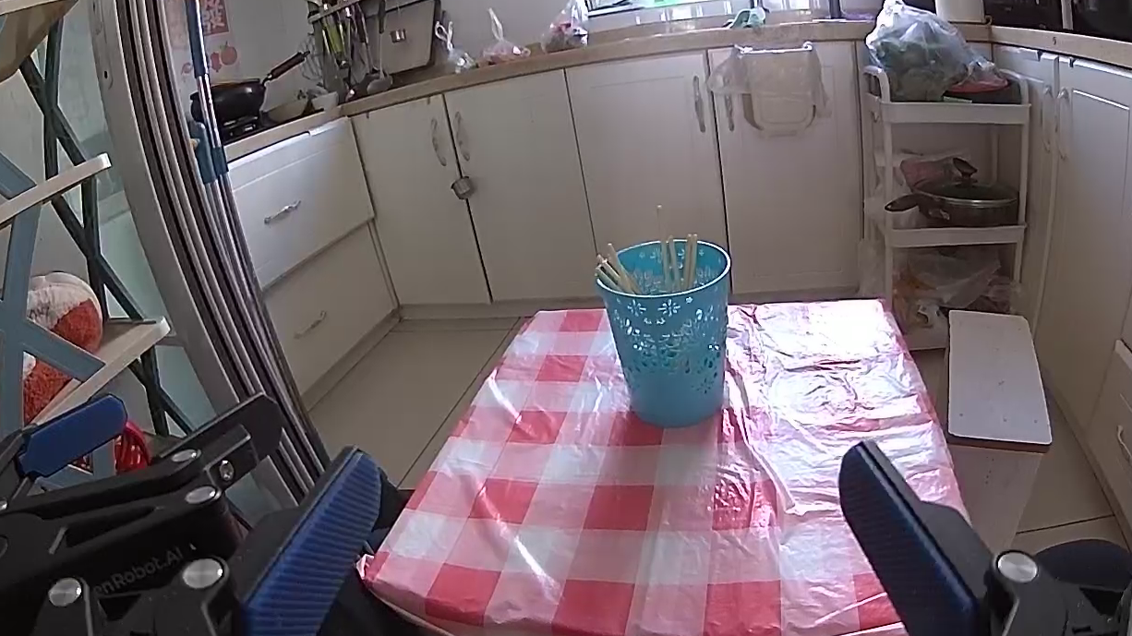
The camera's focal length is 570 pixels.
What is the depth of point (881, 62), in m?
1.03
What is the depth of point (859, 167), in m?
1.33
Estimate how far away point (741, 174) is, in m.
1.41
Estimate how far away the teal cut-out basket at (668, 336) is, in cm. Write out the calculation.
Actual span ~ 10.8 cm
Edge pixels: (613, 334), (726, 334)
Span in pixels = 726 - 613 = 113 px
Depth = focal length * actual span / span in pixels = 570 * 10.8 / 113 = 54.5 cm
